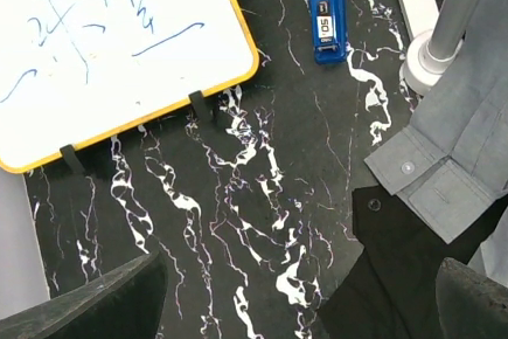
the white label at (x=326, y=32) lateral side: right
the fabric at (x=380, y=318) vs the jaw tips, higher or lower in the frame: lower
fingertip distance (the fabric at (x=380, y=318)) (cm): 28.7
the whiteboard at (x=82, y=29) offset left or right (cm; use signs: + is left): +20.8
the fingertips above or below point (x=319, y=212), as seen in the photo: below
